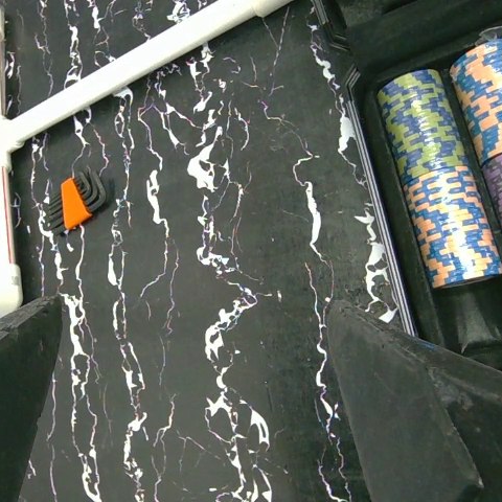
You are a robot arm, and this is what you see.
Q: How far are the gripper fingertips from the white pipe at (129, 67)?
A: That's about 35.6 cm.
